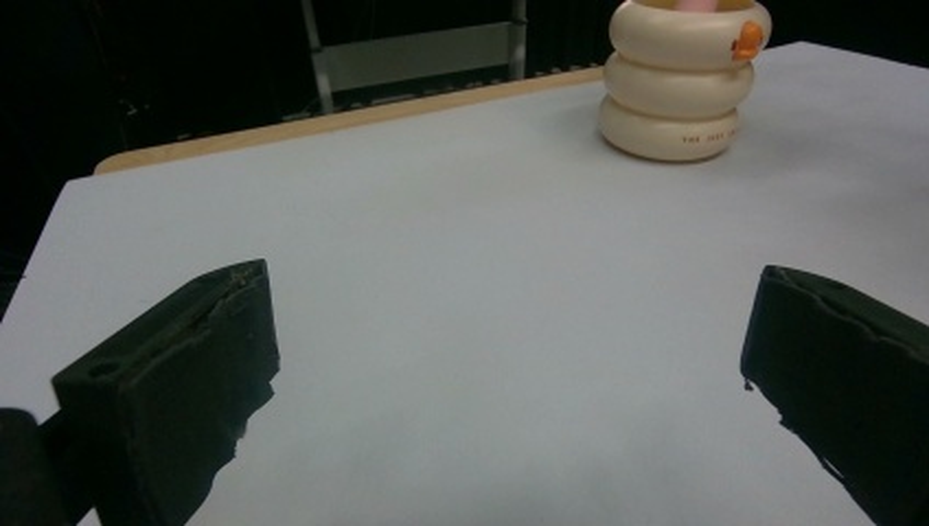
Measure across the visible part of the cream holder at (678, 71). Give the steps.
Actual span ≈ 9.7 cm
Opposite edges: (605, 69), (751, 85)
Apparent span = √((751 - 605)² + (85 - 69)²) = 147 px
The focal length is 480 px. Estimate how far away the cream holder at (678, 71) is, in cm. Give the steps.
Distance = focal length · actual span / apparent span = 480 · 9.7 / 147 = 31.7 cm
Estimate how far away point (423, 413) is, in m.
0.19
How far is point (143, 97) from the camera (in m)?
1.47
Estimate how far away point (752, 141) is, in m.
0.37
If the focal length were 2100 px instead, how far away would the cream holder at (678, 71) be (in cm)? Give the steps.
Distance = focal length · actual span / apparent span = 2100 · 9.7 / 147 = 138.6 cm
